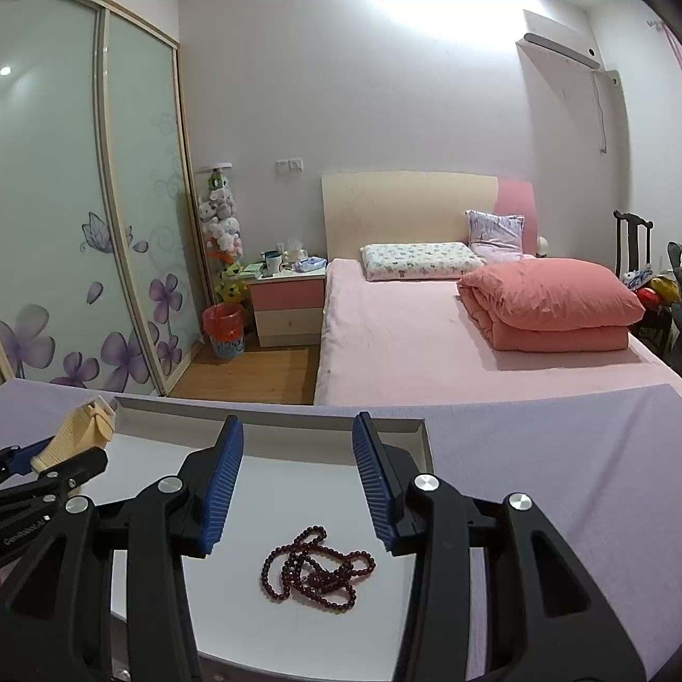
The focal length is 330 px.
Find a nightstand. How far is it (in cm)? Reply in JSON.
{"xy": [288, 299], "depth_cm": 189.6}
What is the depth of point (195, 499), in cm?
7.0
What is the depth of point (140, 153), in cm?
138.6
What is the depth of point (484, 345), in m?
0.97
